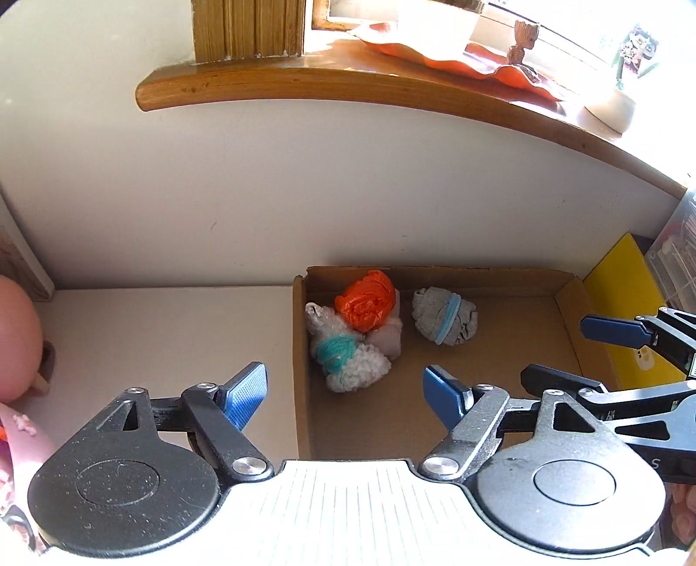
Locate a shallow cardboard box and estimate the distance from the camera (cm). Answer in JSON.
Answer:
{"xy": [435, 274], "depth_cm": 29.7}

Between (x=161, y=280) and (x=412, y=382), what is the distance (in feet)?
0.860

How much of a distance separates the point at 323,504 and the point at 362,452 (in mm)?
200

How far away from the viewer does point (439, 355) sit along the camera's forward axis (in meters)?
0.279

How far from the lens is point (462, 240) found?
0.301 meters

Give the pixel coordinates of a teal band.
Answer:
(336, 353)

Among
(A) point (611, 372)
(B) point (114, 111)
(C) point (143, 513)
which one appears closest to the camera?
(C) point (143, 513)

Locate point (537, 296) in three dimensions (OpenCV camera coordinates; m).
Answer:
(0.213, -0.003, 0.330)

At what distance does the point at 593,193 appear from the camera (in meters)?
0.257

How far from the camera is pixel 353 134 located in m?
0.208

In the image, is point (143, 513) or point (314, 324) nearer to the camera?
point (143, 513)

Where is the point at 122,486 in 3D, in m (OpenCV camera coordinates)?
(-0.045, 0.037, 0.043)

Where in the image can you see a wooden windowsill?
(304, 80)

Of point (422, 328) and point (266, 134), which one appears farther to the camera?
point (422, 328)

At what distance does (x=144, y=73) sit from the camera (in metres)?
0.141

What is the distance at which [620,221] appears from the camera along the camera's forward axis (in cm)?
28.5

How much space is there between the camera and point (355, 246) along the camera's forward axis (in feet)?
0.960

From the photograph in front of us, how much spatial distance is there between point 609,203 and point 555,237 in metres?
0.082

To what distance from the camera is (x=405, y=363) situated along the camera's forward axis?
0.892 ft

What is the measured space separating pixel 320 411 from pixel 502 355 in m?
0.179
